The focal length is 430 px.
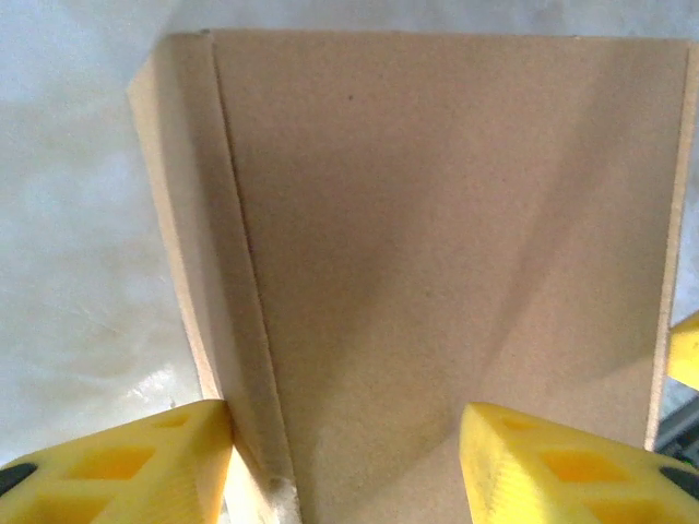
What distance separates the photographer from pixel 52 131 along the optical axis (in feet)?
0.29

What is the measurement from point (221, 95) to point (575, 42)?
0.08m

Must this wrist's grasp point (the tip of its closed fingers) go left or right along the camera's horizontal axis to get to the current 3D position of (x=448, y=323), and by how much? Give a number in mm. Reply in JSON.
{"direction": "right", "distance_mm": 22}

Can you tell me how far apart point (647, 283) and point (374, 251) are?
0.330 feet

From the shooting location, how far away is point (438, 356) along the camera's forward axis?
9.3 cm

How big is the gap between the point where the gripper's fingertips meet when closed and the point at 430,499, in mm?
29

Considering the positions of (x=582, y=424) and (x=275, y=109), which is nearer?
(x=275, y=109)

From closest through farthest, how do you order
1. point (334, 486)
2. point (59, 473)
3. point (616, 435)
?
point (59, 473) → point (334, 486) → point (616, 435)

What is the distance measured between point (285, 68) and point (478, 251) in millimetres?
54

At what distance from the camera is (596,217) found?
111 mm

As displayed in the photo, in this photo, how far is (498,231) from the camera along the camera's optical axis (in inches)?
3.71

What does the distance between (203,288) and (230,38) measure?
0.04m

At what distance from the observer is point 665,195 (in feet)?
0.41

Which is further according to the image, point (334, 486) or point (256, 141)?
point (334, 486)

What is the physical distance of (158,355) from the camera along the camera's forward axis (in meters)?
0.11

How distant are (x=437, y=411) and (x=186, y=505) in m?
0.05

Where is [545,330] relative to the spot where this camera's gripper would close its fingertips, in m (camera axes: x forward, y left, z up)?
(0.015, -0.051, 0.018)

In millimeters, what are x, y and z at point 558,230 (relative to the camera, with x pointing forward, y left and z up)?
(104, -53, 8)

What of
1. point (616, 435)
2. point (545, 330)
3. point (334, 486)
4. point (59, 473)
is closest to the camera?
point (59, 473)

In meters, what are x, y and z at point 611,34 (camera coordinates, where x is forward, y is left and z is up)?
(0.187, -0.118, 0.102)

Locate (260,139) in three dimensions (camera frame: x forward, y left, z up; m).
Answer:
(0.066, 0.013, 0.019)

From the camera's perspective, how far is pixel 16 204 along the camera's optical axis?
0.285 ft

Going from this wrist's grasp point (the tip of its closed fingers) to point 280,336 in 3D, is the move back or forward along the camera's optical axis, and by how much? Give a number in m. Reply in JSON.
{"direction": "back", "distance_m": 0.019}

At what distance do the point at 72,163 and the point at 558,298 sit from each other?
4.66 inches

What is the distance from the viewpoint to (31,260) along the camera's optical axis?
0.09 m

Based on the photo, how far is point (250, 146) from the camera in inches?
2.58

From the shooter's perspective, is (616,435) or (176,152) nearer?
(176,152)
